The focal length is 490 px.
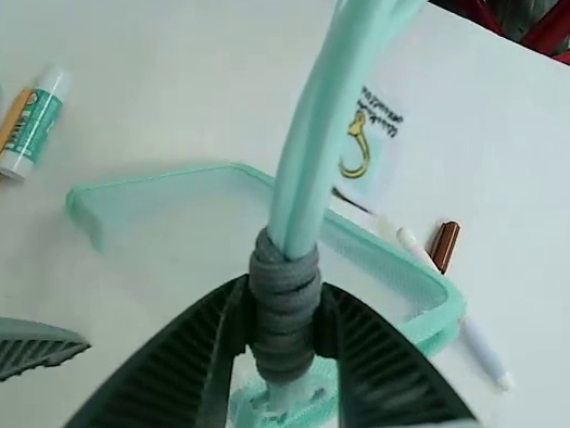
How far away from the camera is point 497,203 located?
396mm

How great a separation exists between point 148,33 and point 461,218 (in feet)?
0.916

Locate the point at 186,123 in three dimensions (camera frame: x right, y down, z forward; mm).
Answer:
(-71, -66, 362)

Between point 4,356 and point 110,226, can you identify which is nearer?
point 4,356

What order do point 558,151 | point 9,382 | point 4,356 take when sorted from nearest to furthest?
point 4,356 → point 9,382 → point 558,151

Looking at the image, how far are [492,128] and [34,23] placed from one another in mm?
363

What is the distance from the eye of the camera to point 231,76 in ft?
1.241

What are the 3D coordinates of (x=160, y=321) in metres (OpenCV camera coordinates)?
(-0.082, 0.071, 0.326)

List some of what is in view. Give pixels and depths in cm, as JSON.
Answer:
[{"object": "pouch", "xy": [187, 223], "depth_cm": 34.6}]

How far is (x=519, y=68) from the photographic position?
0.436 metres

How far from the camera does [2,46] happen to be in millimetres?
350

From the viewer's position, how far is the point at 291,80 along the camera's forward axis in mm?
387

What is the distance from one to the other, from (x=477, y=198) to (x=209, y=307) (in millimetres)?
331

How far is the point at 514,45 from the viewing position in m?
0.444

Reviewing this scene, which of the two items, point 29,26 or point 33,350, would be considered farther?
point 29,26

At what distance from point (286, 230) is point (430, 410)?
5.1cm

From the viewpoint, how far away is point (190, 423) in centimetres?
8.3

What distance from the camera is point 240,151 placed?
0.364m
